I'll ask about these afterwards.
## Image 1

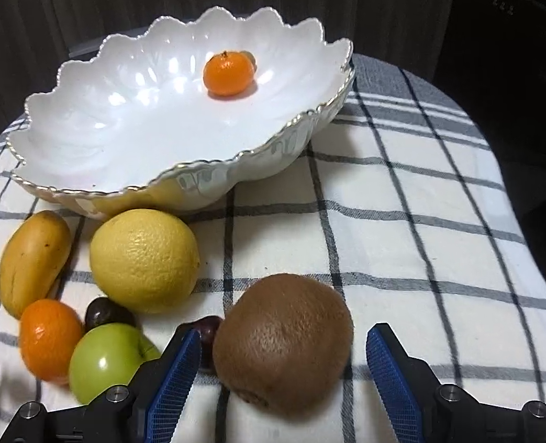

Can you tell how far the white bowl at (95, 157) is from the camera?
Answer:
About 247 mm
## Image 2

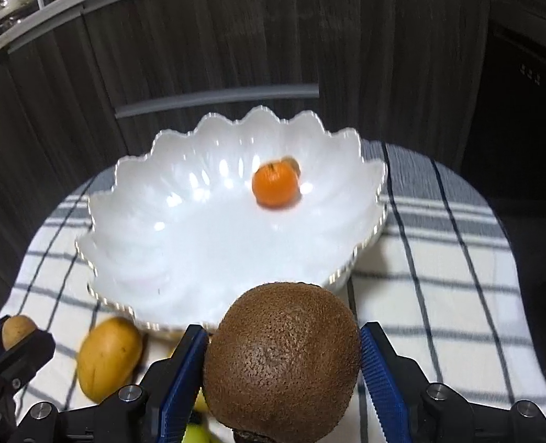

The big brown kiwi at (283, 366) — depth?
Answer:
About 89 mm
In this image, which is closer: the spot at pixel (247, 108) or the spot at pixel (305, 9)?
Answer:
The spot at pixel (305, 9)
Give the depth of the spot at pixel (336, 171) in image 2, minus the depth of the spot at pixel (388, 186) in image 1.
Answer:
101 mm
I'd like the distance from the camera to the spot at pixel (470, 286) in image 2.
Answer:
About 247 mm
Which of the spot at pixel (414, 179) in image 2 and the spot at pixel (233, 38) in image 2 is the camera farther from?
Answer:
The spot at pixel (233, 38) in image 2
